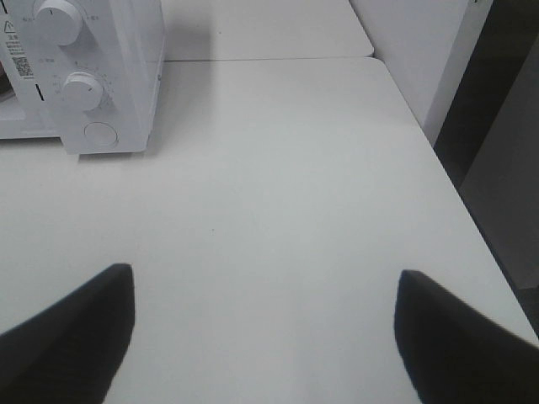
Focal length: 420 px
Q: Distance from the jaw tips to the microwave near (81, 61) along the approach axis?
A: 34.0 cm.
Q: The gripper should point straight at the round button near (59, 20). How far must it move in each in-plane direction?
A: Left: 18.0 cm; up: 7.5 cm.
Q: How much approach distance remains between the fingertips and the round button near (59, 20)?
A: 30.7 cm.
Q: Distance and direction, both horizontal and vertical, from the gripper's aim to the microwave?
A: Left: 18.0 cm; up: 3.8 cm.
